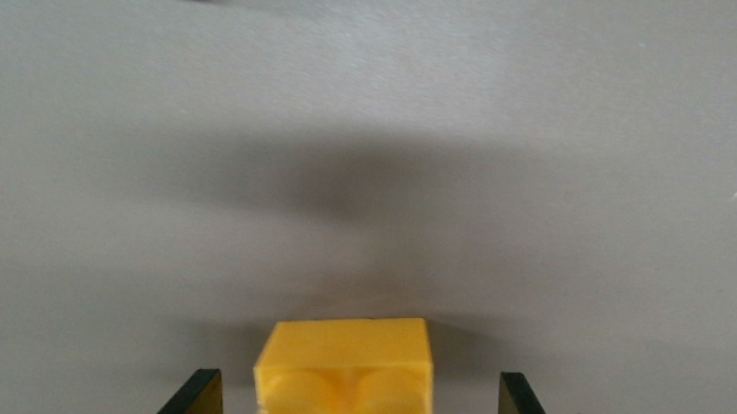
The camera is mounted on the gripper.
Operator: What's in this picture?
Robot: A yellow studded toy brick sits on a plain grey surface at the bottom of the frame, between two dark gripper tips.
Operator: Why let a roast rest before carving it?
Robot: Resting lets the juices settle so less runs out when you cut it.
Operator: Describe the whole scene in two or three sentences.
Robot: The view is mostly a plain, light grey surface with soft shadows across it. At the bottom edge there's a single yellow brick with rounded studs, partly cut off by the frame. Dark gripper tips show on either side of it.
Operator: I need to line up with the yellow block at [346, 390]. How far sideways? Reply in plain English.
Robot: The side-to-side move that centers the gripper on the yellow block at [346, 390] is 0.7 centimeters left.
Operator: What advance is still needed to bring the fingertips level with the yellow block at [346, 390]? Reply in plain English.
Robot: The gripper's remaining advance to be level with the yellow block at [346, 390] is 1.2 centimeters.
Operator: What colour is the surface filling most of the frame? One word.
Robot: Grey
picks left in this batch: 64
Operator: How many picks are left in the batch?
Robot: 64 picks
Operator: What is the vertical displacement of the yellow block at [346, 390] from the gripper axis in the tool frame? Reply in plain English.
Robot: According to the wrist camera, the yellow block at [346, 390] sits relative to the claw's center line at 0.9 centimeters down.
